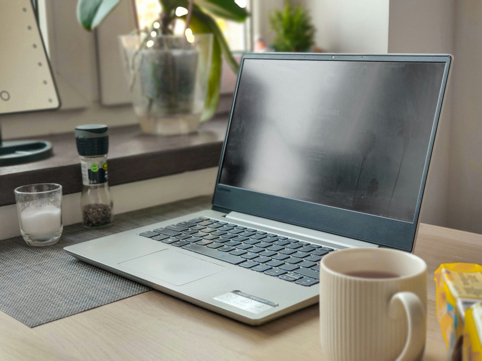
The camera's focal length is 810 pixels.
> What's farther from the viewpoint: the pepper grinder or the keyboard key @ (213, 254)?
The pepper grinder
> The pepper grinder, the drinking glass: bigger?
The pepper grinder
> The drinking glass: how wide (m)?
Approximately 0.052 metres
